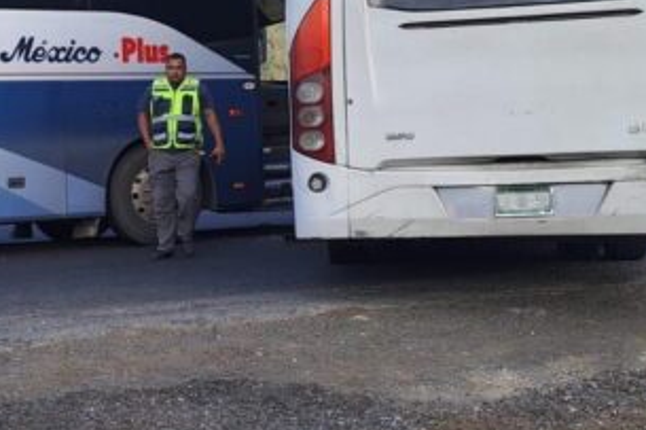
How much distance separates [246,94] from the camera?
14269mm

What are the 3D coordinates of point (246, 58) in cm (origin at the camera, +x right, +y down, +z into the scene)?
(-82, -170, 1428)

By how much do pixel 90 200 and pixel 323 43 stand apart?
6.19 m

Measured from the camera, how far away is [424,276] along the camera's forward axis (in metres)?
9.53

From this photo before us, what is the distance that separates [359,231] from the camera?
25.5 feet

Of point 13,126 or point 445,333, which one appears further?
point 13,126

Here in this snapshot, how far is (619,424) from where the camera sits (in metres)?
5.81

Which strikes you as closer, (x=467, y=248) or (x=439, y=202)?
(x=439, y=202)

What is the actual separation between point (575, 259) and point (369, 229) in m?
3.07

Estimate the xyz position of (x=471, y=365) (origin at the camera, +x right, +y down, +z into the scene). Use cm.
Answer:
(73, 75, 674)

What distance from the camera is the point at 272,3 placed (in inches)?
569

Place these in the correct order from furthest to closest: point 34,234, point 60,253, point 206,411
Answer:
1. point 34,234
2. point 60,253
3. point 206,411

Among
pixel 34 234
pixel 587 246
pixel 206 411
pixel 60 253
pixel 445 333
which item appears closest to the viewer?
pixel 206 411

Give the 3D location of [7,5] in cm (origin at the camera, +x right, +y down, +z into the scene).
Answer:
(-314, -210, 1289)

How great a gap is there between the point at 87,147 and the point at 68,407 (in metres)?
7.68

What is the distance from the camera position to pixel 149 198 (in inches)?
535

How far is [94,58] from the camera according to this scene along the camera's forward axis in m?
13.3

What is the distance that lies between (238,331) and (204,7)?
7.11 m

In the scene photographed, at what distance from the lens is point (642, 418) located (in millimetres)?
5912

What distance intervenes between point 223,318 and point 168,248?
145 inches

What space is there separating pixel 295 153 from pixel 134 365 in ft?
6.09

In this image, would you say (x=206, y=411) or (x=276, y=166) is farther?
(x=276, y=166)

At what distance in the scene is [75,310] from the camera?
28.1 ft
